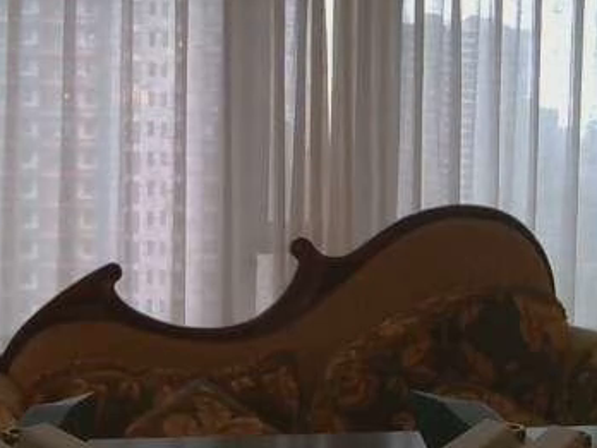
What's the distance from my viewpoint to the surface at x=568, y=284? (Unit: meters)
Somewhere near 2.860 meters.
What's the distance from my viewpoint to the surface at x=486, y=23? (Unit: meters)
Somewhere near 2.804 meters.
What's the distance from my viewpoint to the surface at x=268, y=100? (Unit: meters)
Somewhere near 2.553 meters.
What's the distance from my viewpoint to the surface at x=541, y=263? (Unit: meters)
Somewhere near 2.136 meters.
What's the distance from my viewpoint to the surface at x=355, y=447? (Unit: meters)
Somewhere near 0.621 meters.
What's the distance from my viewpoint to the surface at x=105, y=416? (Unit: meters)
Somewhere near 1.526 meters.
